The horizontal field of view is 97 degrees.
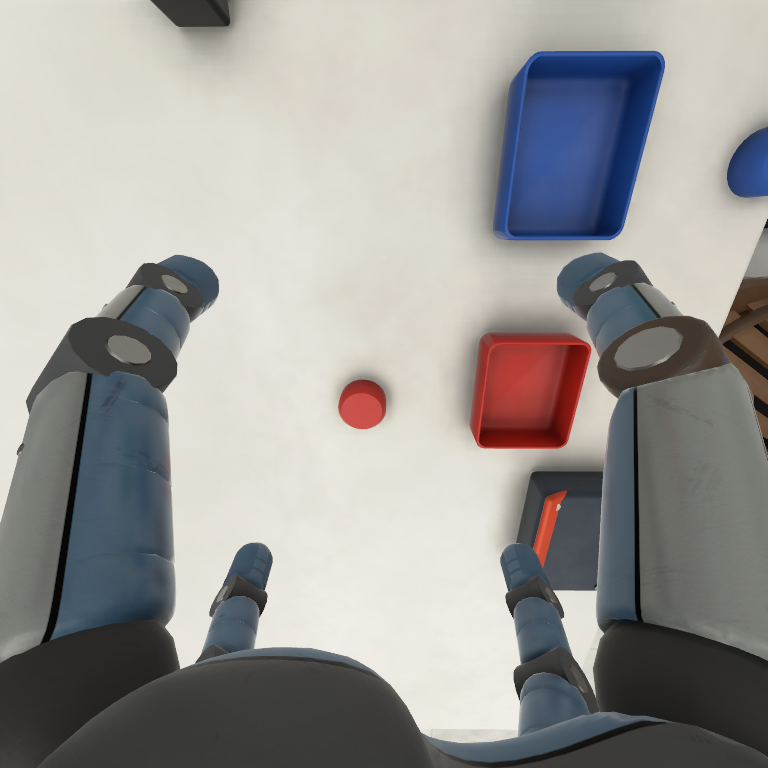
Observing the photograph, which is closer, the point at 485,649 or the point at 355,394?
the point at 355,394

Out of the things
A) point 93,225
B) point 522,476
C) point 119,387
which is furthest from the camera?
point 522,476

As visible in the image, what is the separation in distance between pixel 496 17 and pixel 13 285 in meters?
0.45

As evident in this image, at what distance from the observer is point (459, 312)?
31.6cm

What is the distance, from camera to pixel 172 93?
25.1 cm

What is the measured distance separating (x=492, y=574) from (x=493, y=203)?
44.8 centimetres

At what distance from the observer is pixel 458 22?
234mm

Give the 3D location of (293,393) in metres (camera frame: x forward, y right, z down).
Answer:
(0.351, -0.094, 0.010)

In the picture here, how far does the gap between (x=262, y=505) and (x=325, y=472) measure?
0.10 metres

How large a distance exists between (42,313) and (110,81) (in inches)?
8.22

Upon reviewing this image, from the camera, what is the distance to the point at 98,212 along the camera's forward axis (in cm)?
28.4

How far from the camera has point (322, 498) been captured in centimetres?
40.8

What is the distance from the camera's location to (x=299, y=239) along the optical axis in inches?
11.47

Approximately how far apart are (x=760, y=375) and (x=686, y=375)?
1.01 meters

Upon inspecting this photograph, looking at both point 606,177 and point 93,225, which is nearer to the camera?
point 606,177

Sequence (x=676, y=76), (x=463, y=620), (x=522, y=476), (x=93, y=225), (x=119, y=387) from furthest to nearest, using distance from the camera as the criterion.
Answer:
(x=463, y=620) > (x=522, y=476) > (x=93, y=225) > (x=676, y=76) > (x=119, y=387)

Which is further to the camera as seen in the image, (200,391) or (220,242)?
(200,391)

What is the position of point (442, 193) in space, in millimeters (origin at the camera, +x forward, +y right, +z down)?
(277, 48, -155)

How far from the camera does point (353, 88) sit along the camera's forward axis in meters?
0.25

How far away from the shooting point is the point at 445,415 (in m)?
0.36

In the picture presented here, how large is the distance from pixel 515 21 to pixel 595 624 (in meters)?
0.70

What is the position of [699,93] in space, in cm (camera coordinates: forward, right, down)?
(24.9, 23.2, -21.3)

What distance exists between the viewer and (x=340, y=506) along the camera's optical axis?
0.41 metres
